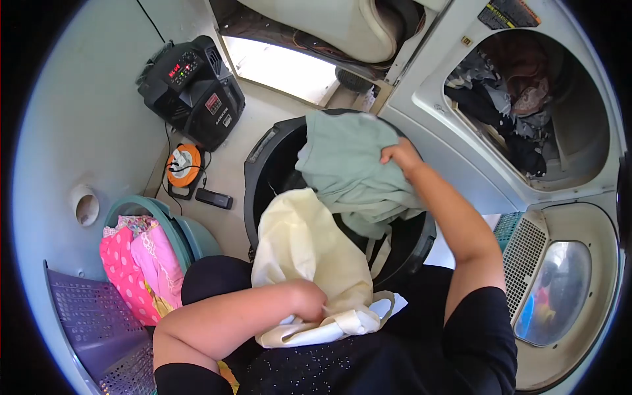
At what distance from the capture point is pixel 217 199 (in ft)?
2.27

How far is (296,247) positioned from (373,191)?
0.674 ft

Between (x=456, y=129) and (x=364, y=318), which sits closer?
(x=364, y=318)

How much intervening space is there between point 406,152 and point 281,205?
271 millimetres

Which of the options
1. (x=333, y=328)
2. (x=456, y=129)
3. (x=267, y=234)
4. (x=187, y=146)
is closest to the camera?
(x=333, y=328)

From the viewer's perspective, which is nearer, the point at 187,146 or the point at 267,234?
the point at 267,234

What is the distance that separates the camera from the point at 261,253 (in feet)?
1.15

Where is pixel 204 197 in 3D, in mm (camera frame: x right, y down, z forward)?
(-469, -16, 695)

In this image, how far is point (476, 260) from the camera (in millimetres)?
260

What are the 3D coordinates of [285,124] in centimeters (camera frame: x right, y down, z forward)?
(-11.2, -22.3, 54.8)

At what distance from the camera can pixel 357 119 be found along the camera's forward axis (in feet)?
1.42

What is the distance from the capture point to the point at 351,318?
27.1 centimetres

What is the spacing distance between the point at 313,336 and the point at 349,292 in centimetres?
17.5

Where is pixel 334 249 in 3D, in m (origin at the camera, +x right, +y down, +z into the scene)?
(0.024, 0.121, 0.502)

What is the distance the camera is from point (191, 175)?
0.68 m

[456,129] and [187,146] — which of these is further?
[187,146]

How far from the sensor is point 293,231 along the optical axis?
369 millimetres

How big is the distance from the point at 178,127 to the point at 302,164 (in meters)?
0.45

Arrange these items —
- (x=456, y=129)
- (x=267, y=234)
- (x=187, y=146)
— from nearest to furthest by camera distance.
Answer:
1. (x=267, y=234)
2. (x=456, y=129)
3. (x=187, y=146)

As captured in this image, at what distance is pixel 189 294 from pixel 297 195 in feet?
0.95

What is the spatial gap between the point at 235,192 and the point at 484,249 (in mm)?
808

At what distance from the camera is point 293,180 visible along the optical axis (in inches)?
30.71

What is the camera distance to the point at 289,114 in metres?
0.78
